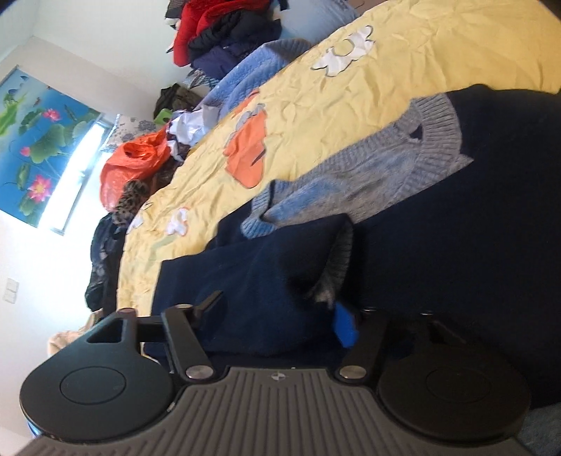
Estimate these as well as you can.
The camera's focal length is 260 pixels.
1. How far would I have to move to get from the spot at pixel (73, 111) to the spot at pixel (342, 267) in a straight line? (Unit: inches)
Looks like 104.6 inches.
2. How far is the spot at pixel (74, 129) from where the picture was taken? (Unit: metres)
It's roughly 1.640 metres from the lens.
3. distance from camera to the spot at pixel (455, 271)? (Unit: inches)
It's 4.2 inches away.
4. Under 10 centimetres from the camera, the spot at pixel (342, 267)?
Nope.
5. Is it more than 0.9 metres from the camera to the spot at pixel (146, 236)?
Nope.
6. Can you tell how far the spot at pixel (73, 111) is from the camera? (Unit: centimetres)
Roughly 163.3 centimetres from the viewpoint.
